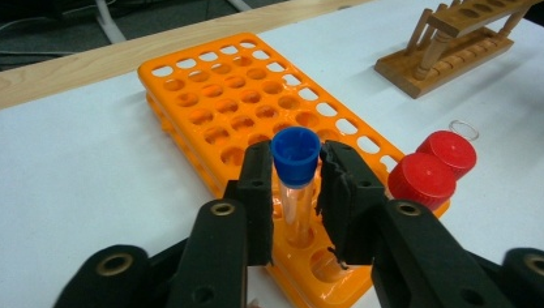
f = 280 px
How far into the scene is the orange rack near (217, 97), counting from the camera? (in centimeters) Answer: It's roughly 22.9 cm from the lens.
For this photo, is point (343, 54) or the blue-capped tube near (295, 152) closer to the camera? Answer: Pretty sure it's the blue-capped tube near (295, 152).
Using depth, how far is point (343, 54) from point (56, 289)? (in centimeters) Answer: Approximately 37.7 cm.
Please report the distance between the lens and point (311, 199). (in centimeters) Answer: Maybe 12.2 cm.
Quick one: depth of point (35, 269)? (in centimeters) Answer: The depth is 18.1 cm.
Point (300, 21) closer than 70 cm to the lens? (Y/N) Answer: Y.
